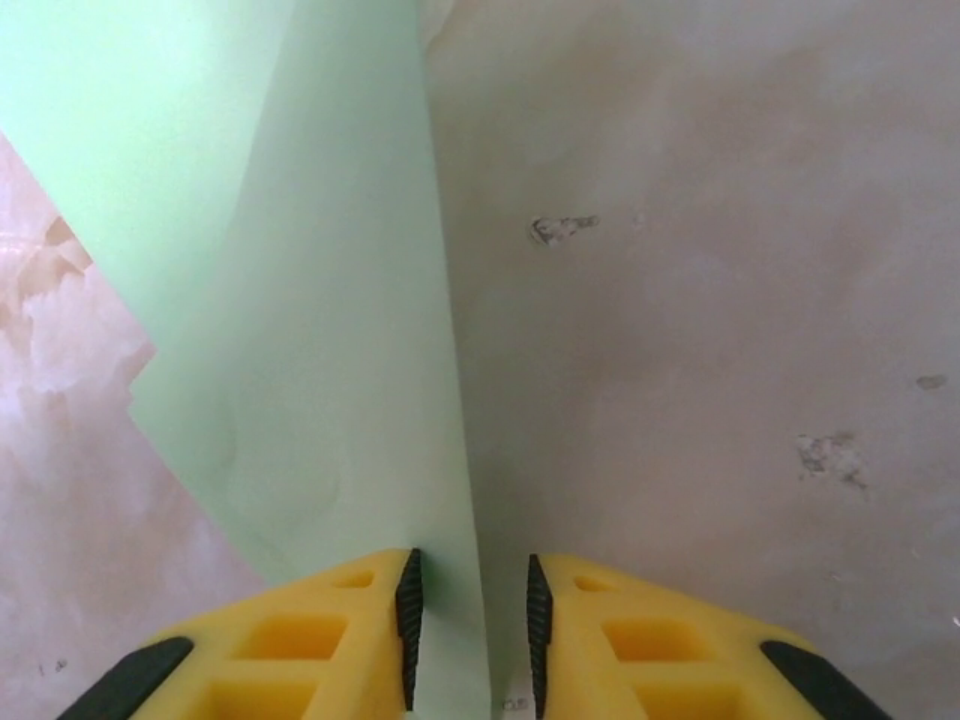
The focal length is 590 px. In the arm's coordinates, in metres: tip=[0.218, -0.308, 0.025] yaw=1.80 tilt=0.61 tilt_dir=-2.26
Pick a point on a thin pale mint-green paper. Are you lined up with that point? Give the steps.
Thin pale mint-green paper: at (297, 401)
Where the gripper would land if lowered straight down: (504, 556)
Error right in the image ≈ -0.046 m
Error up in the image ≈ 0.026 m
Image right, in the arm's axes = (cos(yaw), sin(yaw)) = (cos(1.80), sin(1.80)) = (-0.227, 0.974)
Image up, in the arm's axes = (-sin(yaw), cos(yaw)) = (-0.974, -0.227)
Move = error right × image right + error up × image up = -0.046 × (-0.227, 0.974) + 0.026 × (-0.974, -0.227) = (-0.015, -0.051) m
New position = tip + move = (0.218, -0.308) + (-0.015, -0.051) = (0.203, -0.359) m
Length of the move = √((-0.015)² + (-0.051)²) = 0.053 m
Lined up (within 0.02 m)? 0.053 ≥ 0.02, so no
